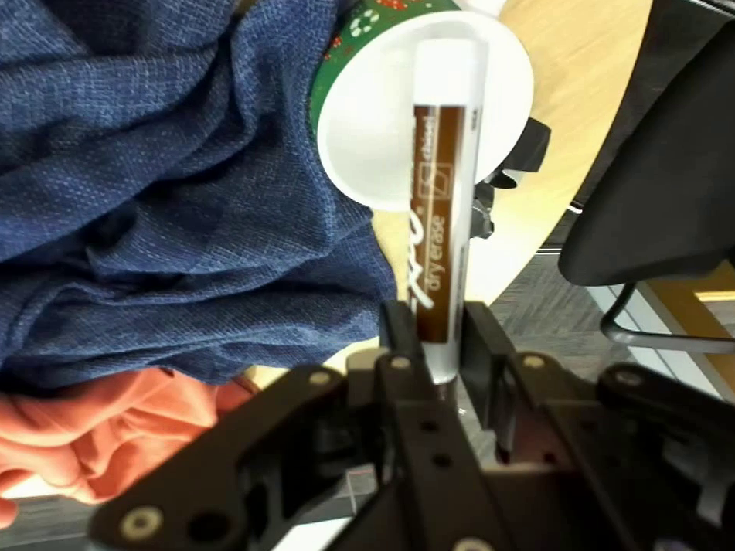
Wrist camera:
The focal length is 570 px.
The range from the camera to the spot at (199, 28) is 28.3 centimetres.
The scene depth at the spot at (59, 35) is 25.5 centimetres.
In the real scene, the spot at (644, 533) and the spot at (660, 317) are separated by 143.6 centimetres, point to point.
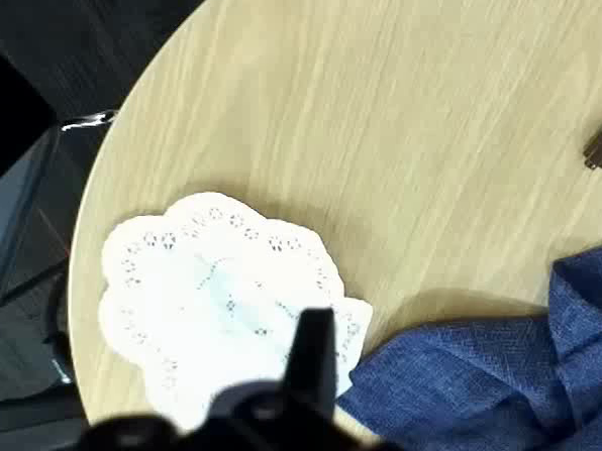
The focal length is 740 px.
The range from the camera to the spot at (339, 277) is 57.9 centimetres.
The scene depth at the spot at (124, 337) is 65.2 centimetres.
In the real scene, the spot at (42, 373) and the spot at (242, 201) are separated by 128.1 centimetres, point to point.
